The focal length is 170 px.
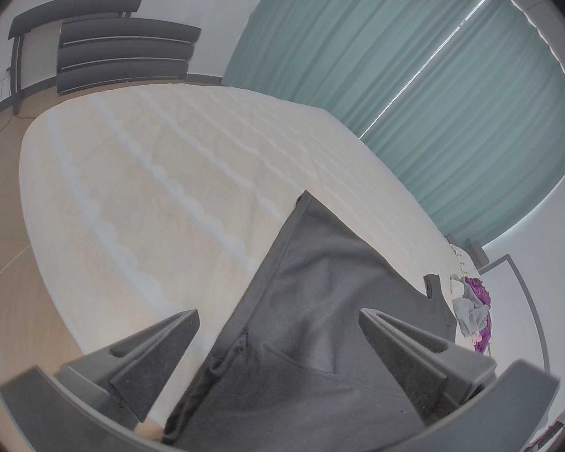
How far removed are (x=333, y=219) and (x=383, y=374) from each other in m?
0.215

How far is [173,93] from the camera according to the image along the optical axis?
250mm

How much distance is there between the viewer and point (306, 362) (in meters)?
0.123

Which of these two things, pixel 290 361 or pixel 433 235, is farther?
pixel 433 235

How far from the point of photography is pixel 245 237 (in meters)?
0.171

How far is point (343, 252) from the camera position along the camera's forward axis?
230 mm

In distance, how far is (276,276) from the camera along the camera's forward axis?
161mm

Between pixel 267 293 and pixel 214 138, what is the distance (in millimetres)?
233

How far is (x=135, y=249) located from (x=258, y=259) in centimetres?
10.7

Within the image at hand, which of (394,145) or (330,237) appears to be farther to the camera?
(394,145)

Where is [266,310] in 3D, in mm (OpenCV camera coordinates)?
(-13, 70, 136)

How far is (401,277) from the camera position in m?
0.298

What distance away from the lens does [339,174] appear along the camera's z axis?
1.331ft

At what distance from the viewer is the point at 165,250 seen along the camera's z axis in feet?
0.403

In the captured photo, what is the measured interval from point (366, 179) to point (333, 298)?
1.534 feet

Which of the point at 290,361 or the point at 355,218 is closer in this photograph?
the point at 290,361

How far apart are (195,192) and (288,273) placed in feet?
0.412

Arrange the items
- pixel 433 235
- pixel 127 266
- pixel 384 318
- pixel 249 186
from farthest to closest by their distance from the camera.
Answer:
1. pixel 433 235
2. pixel 249 186
3. pixel 127 266
4. pixel 384 318

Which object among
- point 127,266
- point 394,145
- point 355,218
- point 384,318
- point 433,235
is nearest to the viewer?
point 384,318

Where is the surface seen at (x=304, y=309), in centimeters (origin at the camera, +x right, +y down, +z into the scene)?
(2.0, 7.8, 15.2)

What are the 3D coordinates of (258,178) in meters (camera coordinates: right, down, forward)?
(-0.033, -0.065, 0.234)

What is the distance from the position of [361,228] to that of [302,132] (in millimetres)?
318

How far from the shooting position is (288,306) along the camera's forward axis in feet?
0.484
